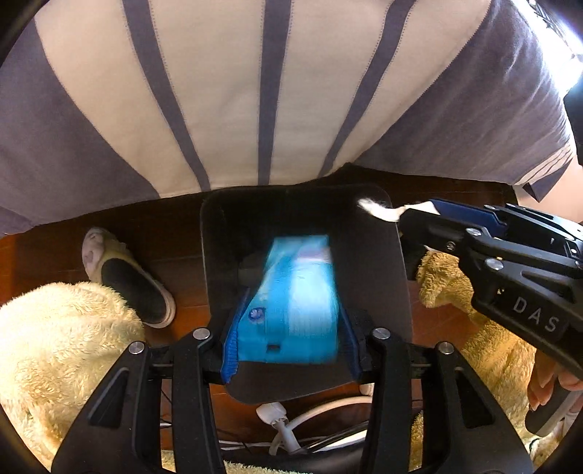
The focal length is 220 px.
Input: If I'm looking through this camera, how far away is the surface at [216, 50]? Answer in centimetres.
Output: 6.5 cm.
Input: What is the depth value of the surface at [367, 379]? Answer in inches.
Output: 2.4 in.
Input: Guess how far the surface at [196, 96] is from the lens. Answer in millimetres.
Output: 88 mm.
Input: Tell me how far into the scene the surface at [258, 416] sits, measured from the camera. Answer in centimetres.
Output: 33.7 cm.
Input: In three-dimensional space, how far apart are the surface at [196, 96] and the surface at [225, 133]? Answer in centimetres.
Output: 3.6 cm.
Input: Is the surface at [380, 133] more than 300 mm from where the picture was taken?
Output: No.
